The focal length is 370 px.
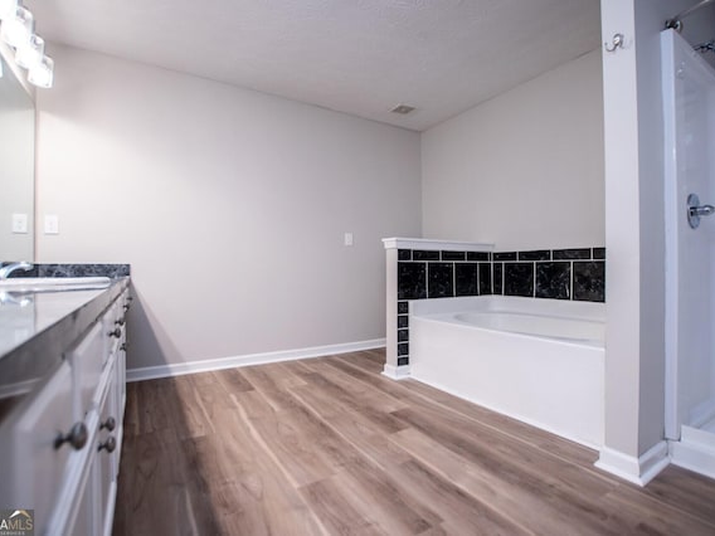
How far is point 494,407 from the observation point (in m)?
2.03

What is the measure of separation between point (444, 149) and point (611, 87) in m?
2.19

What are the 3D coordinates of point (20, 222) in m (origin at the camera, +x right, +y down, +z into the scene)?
(-1.90, -0.26, 2.07)

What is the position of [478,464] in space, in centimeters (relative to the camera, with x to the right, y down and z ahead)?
(48, 79, 146)

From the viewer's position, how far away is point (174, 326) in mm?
2666

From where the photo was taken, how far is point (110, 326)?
41.9 inches

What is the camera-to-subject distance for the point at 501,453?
155 centimetres

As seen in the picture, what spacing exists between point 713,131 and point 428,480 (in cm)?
215

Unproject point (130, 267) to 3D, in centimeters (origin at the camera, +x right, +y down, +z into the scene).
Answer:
(-157, 0, 253)

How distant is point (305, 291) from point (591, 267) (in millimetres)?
2158

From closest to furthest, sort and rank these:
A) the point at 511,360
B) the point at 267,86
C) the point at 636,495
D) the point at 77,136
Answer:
the point at 636,495, the point at 511,360, the point at 77,136, the point at 267,86

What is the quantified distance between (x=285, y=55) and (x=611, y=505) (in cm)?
291

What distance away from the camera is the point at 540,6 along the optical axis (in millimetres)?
2041

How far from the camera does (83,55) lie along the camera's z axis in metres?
2.41

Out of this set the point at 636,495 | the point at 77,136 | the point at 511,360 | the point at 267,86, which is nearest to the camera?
the point at 636,495

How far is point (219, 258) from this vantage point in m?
2.82

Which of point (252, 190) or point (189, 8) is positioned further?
point (252, 190)

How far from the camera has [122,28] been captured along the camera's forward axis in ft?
7.20

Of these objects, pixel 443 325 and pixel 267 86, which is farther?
pixel 267 86

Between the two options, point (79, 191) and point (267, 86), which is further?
point (267, 86)

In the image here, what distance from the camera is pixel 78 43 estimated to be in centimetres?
235

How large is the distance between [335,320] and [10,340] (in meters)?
3.04

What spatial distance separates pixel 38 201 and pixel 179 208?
791 mm
